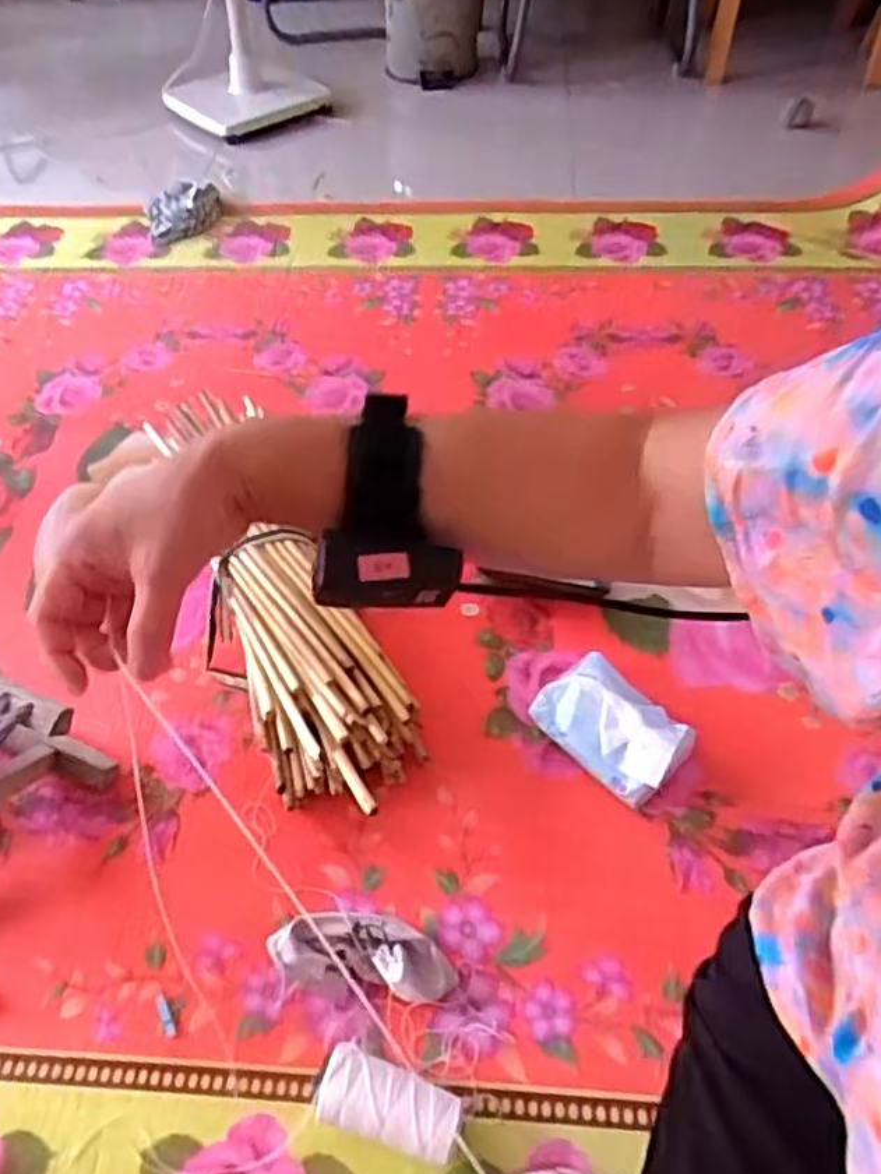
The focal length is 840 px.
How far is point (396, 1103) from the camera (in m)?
0.62
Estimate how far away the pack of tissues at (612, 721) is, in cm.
85.0
